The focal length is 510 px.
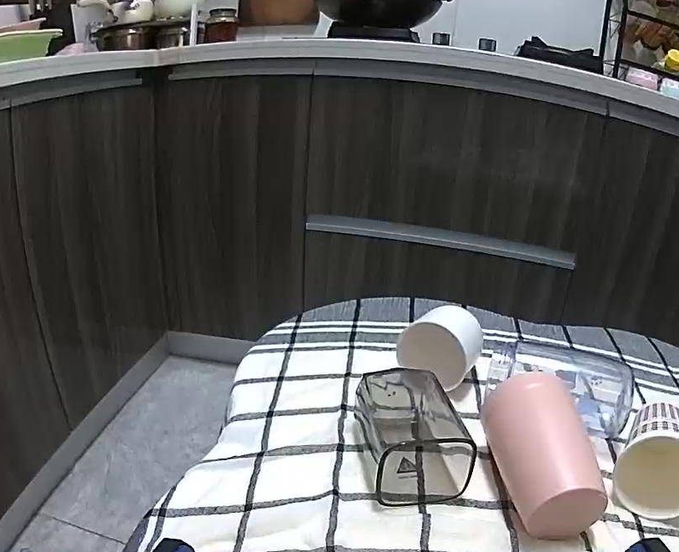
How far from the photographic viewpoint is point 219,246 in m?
1.221

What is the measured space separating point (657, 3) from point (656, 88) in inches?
10.69

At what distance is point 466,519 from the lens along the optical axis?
0.310 m

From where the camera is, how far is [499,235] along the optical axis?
1054 mm

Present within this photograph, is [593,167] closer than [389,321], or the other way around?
[389,321]

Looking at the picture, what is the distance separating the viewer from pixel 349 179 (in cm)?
109.3

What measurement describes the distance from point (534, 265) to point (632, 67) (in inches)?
25.14

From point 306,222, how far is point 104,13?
1.093 metres

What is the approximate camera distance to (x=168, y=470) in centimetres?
99.6

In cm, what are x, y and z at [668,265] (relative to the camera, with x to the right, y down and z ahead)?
(71.0, -5.7, 96.7)

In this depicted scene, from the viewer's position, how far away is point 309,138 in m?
1.077

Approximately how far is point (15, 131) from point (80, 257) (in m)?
0.315

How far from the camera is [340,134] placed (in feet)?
3.476

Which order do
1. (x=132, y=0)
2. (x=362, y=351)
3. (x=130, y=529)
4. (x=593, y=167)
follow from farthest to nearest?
(x=132, y=0) → (x=593, y=167) → (x=130, y=529) → (x=362, y=351)

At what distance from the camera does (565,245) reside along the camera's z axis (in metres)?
1.023

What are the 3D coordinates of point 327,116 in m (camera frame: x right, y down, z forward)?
(-0.032, -0.338, 1.051)

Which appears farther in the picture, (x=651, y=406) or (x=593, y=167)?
(x=593, y=167)

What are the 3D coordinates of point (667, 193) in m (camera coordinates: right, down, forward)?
(0.669, -0.211, 0.918)

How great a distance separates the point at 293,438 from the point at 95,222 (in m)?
0.809

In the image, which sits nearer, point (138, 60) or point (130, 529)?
point (130, 529)

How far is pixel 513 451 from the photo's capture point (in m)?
0.313

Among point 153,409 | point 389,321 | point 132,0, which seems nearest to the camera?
point 389,321

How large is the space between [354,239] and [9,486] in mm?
871
